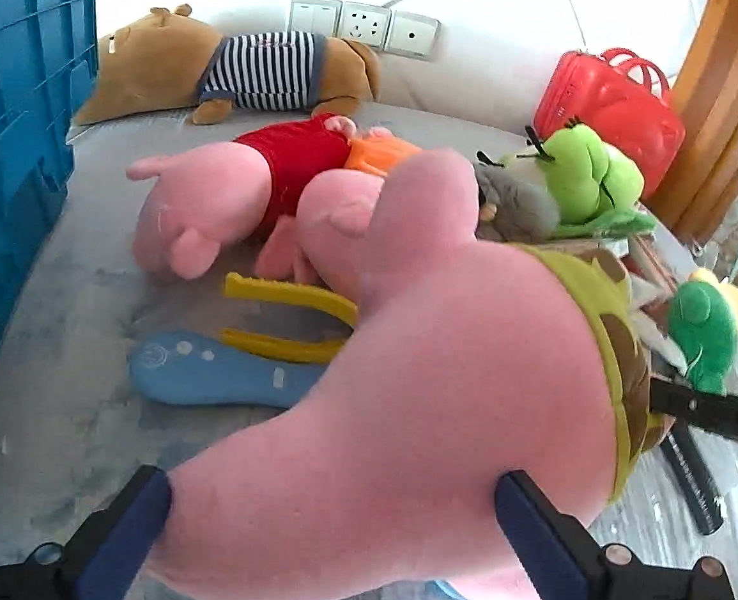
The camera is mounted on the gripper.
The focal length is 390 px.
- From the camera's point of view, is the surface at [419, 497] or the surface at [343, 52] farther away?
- The surface at [343, 52] is the more distant one.
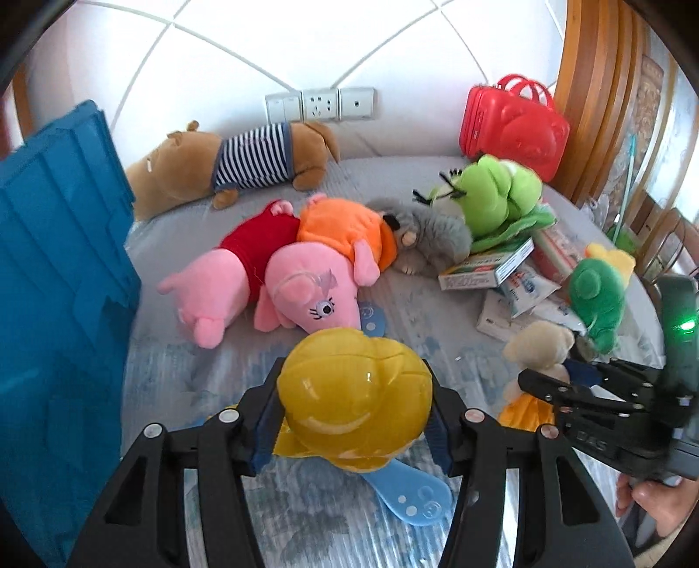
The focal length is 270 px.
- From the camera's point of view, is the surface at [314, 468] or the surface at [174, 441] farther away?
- The surface at [314, 468] is the more distant one.
